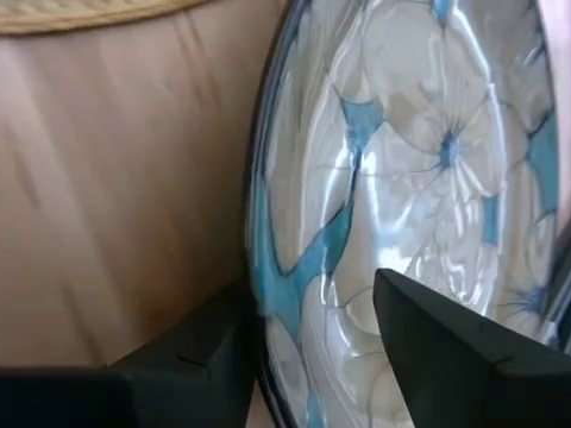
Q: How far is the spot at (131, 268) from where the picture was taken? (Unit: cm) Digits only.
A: 7.9
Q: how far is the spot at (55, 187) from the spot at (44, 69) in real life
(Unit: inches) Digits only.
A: 0.8
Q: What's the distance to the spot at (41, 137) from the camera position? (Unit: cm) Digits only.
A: 6.5
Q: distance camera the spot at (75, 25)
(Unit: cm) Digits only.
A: 6.9
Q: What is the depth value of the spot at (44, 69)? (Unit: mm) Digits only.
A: 65
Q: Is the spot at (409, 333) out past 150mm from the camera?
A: no
